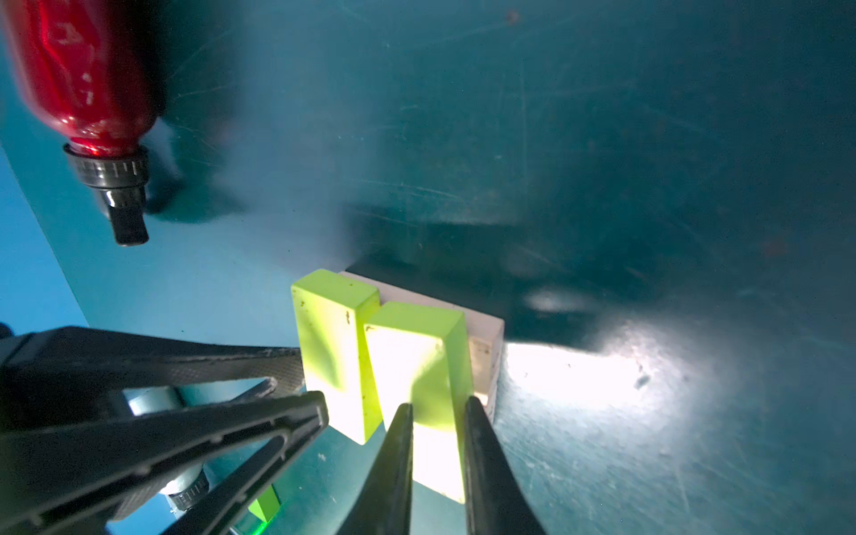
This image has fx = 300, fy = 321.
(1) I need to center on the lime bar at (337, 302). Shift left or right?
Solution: Left.
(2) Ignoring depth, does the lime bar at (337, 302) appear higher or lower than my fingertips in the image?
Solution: Higher.
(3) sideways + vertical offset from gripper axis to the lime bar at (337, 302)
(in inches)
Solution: 1.2 inches to the left / 1.1 inches up.
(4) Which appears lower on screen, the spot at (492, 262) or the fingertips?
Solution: The fingertips.
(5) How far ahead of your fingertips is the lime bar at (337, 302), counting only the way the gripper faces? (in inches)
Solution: 0.8 inches.
